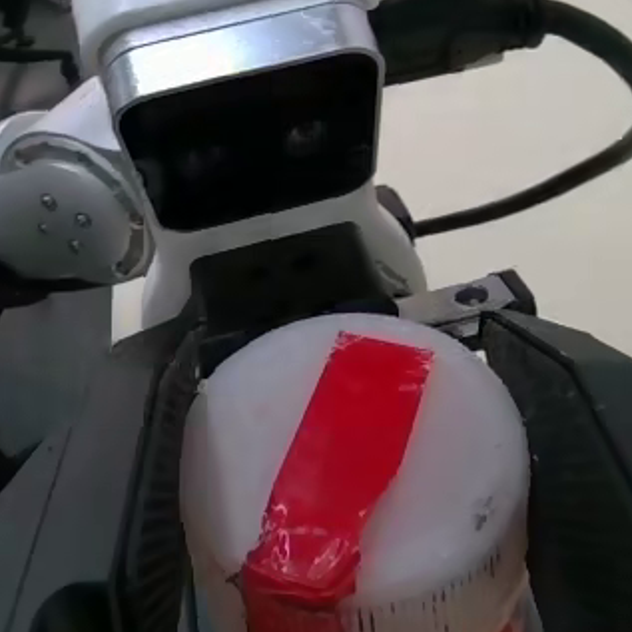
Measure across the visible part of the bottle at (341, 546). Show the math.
Real size ~ 3.4 cm
Opposite edges: (194, 571), (524, 517)
Size in the image = sqrt((524 - 194)**2 + (571 - 517)**2) = 334 px
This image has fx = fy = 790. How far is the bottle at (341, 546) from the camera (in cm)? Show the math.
Distance = focal length * real size / size in the image = 790 * 3.4 / 334 = 8.0 cm
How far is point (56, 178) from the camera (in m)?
0.253
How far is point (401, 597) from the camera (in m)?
0.071
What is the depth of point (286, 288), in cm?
14.2
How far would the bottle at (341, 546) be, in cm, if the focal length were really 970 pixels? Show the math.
Distance = focal length * real size / size in the image = 970 * 3.4 / 334 = 9.9 cm
